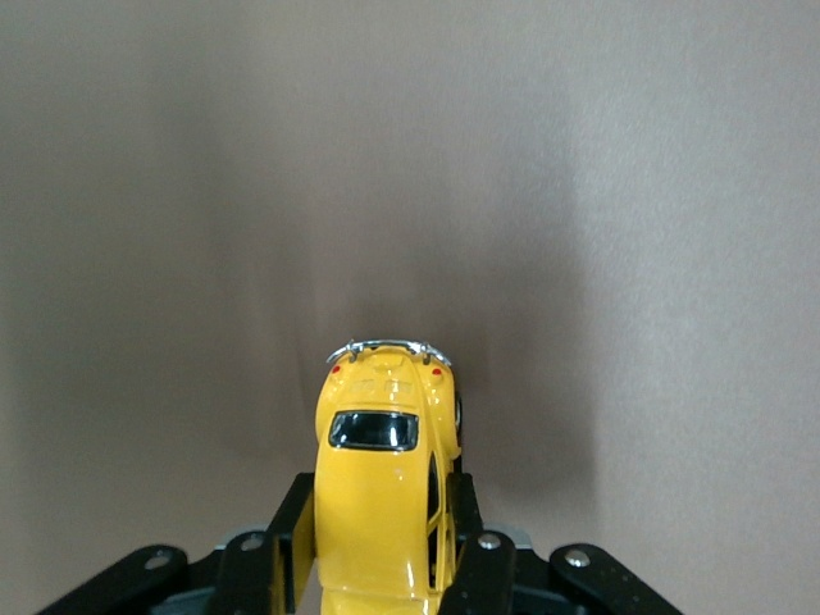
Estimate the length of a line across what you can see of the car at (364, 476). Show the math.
Actual span ≈ 3.7 cm
Opposite edges: (315, 476), (446, 478)
Span in the image = sqrt((446 - 315)^2 + (478 - 476)^2) = 131 px
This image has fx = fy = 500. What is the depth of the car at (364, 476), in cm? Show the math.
Depth = focal length * actual span / span in the image = 500 * 3.7 / 131 = 14.1 cm
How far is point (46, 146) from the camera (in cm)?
18.9
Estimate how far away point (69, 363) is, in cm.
19.7
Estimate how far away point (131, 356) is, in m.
0.19
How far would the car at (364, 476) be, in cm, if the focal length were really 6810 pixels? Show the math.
Depth = focal length * actual span / span in the image = 6810 * 3.7 / 131 = 192.3 cm
